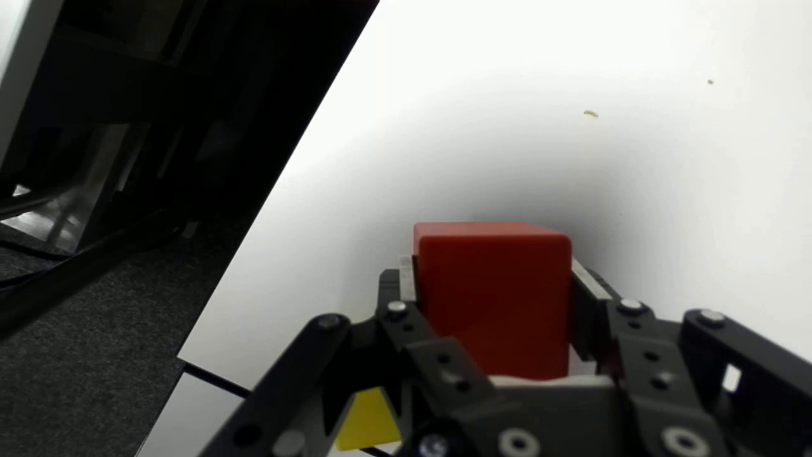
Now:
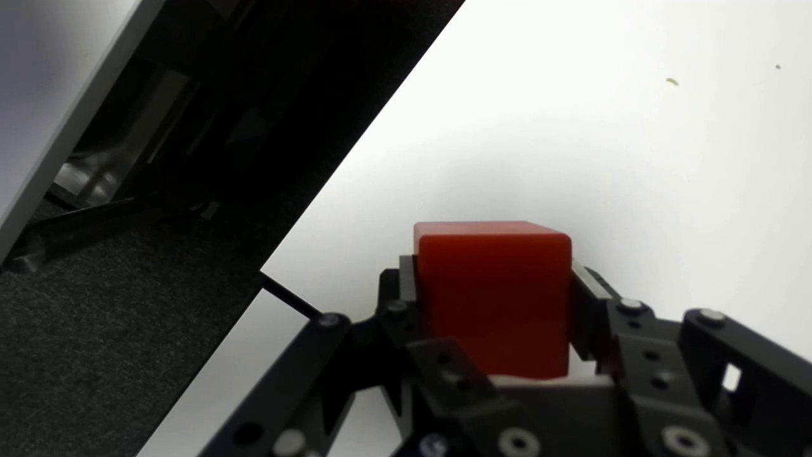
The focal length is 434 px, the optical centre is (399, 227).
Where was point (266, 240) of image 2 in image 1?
hidden
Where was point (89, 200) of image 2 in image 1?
[58, 245]
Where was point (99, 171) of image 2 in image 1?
[62, 214]
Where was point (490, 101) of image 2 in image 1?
[390, 160]
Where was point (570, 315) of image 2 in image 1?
on the gripper
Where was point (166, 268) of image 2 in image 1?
[159, 286]
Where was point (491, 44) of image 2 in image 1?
[382, 100]
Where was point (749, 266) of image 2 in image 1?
[696, 293]
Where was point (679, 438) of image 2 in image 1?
on the gripper
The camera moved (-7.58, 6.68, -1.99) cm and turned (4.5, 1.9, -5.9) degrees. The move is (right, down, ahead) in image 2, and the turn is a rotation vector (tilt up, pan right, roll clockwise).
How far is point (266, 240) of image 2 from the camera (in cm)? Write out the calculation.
In image 1: hidden, so can't triangulate
Estimated depth ≈ 106.7 cm
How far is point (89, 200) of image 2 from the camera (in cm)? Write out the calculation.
In image 1: (58, 245)
Lens distortion: small
Corrected for the turn = (58, 245) rotated by (-4.5, -1.9, 5.9) degrees = (31, 243)
Shift in x = 31 - 89 = -58 px
Pixels from centre = 31 - 399 = -368 px
Depth = (focal length · move right - pixels from centre · move ahead) / shift = (434 · (-7.58) - (-368) · (-1.99)) / (-58) = (-3289.72 - 732.32) / (-58) = -4022.04 / (-58) = 69.3 cm
